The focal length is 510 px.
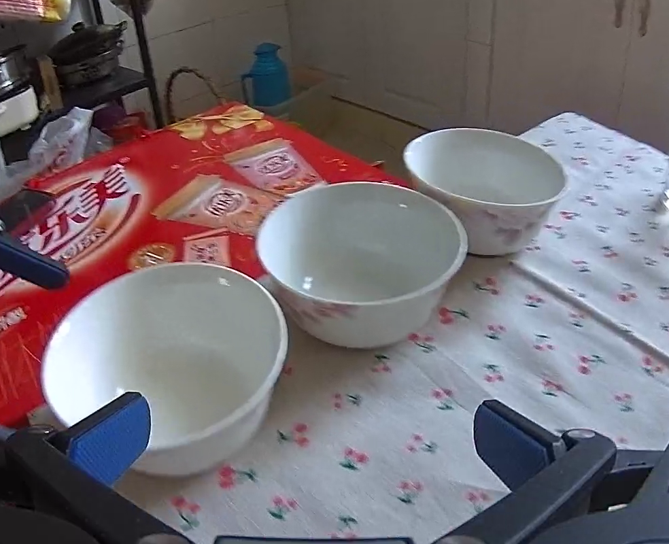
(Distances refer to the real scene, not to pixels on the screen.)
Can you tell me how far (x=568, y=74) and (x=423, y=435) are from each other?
1.14m

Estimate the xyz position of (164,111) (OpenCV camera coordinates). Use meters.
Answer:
(-0.548, -0.527, 1.529)

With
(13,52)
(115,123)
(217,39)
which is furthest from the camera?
(217,39)

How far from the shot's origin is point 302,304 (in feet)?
0.78

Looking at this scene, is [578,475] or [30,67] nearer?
[578,475]

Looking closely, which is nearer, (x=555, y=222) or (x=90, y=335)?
(x=90, y=335)

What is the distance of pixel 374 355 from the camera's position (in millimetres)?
267

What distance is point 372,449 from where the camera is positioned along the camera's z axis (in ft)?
0.73

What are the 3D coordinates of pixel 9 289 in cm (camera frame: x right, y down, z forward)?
(-27.0, 1.3, 36.0)

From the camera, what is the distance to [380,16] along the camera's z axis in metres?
1.41

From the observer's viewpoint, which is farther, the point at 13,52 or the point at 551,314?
the point at 13,52

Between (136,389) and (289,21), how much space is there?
5.746ft

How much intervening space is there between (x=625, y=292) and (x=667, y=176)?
15.9 cm

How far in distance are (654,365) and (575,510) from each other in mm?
229

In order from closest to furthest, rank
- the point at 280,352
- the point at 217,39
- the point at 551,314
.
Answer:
the point at 280,352 < the point at 551,314 < the point at 217,39

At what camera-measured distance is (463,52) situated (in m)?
1.27

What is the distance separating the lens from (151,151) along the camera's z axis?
0.53 meters

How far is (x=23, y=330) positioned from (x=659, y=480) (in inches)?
14.99

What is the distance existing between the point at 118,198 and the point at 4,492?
0.44 m

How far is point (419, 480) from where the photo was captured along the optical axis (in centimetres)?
21.0

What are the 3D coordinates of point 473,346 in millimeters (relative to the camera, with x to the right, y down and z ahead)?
(77, 41, 270)

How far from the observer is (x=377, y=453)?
22.2 centimetres

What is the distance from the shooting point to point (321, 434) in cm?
23.1
